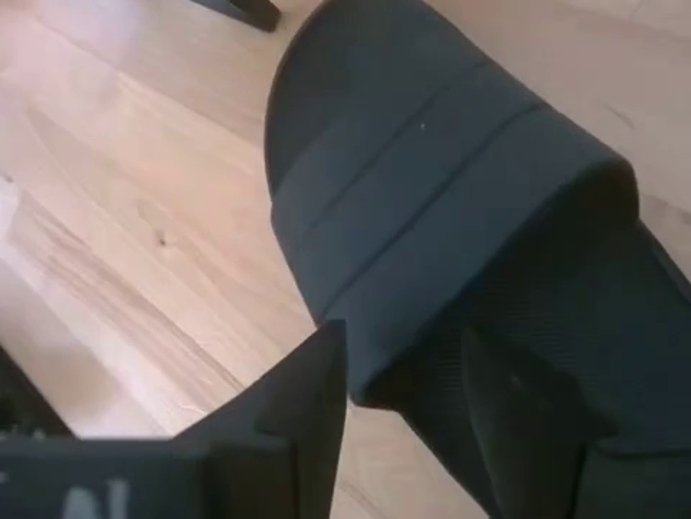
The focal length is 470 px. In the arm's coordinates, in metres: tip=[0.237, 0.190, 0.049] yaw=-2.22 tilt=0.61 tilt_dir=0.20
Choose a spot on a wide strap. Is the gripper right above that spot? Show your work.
Wide strap: pixel (441, 216)
Going straight down, the gripper lands at: (411, 337)
Gap right in the picture: about 0.007 m
Gap up in the picture: about 0.028 m
Picture right, in the arm's axes = (cos(yaw), sin(yaw)) = (cos(-2.22), sin(-2.22)) = (-0.605, -0.797)
Picture up, in the arm's axes = (-sin(yaw), cos(yaw)) = (0.797, -0.605)
Move = gap right * picture right + gap up * picture up = 0.007 * (-0.605, -0.797) + 0.028 * (0.797, -0.605) = (0.018, -0.023) m
New position = tip + move = (0.237, 0.190) + (0.018, -0.023) = (0.255, 0.167) m
Length of the move = sqrt(0.018^2 + (-0.023)^2) = 0.029 m
Lined up (within 0.02 m)? 0.029 >= 0.02, so no
